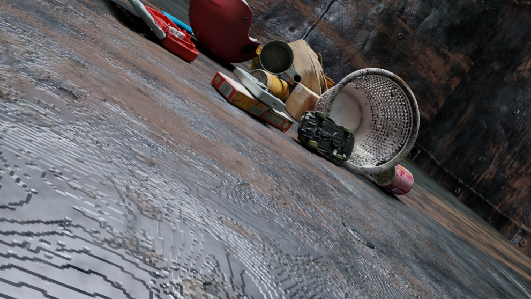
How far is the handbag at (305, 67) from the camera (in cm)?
137.9
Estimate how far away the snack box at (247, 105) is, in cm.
89.8
